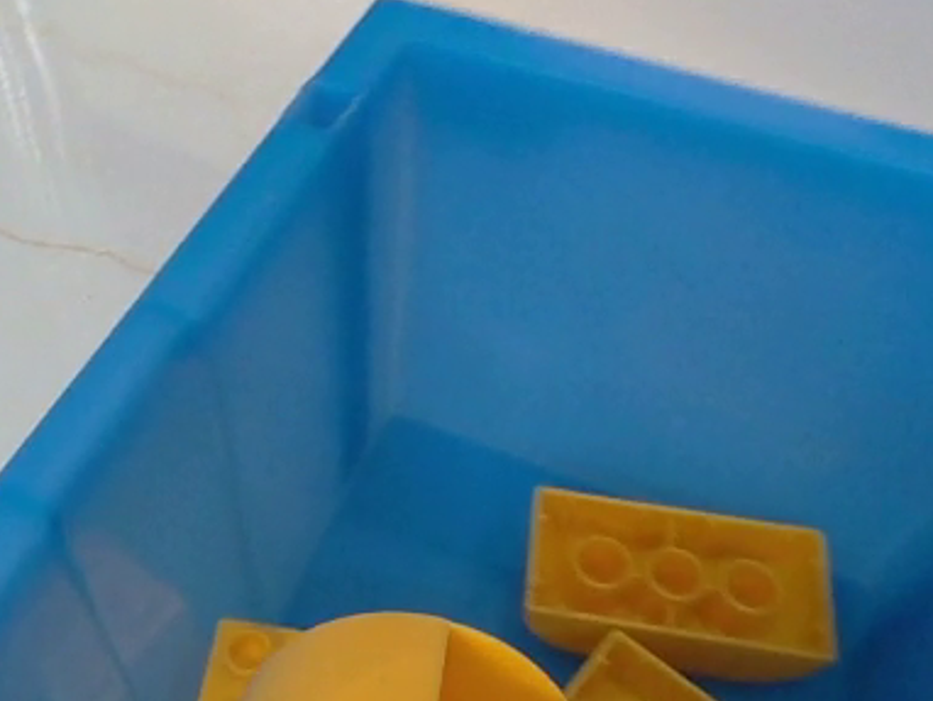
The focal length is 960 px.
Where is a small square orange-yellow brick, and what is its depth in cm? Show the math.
Location: (729, 597)
Endpoints: (527, 566), (832, 613)
Apparent size = √((832 - 527)² + (613 - 566)²) = 309 px
Real size ≈ 6.5 cm
Distance = focal length × real size / apparent size = 960 × 6.5 / 309 = 20.2 cm
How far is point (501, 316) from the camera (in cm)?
21.8
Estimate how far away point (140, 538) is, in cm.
14.8
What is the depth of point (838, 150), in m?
0.158
